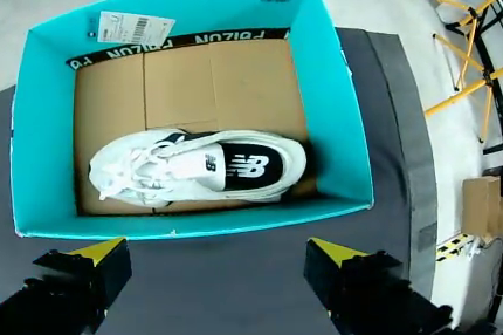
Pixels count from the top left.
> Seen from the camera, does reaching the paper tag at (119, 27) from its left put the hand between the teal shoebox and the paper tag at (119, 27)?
No.
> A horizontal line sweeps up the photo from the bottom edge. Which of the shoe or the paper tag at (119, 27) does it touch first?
The shoe.
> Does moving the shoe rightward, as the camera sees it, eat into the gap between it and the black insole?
Yes.
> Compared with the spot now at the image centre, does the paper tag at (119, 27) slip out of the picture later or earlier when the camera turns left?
Later.
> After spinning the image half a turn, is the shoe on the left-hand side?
No.
